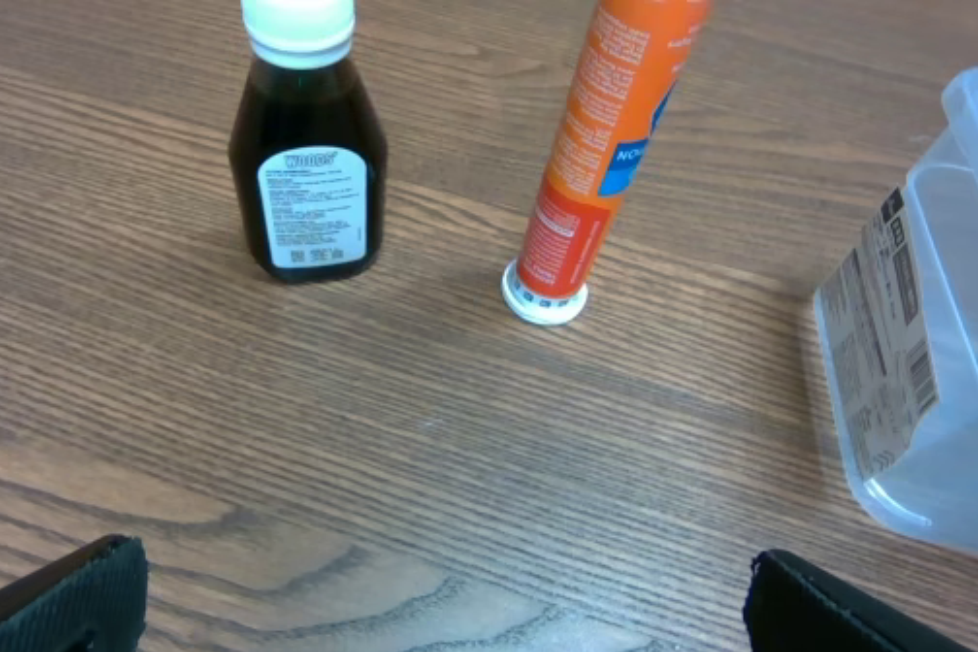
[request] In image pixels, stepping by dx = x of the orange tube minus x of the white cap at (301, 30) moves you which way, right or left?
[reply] Right
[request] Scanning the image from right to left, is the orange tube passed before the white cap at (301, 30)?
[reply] Yes
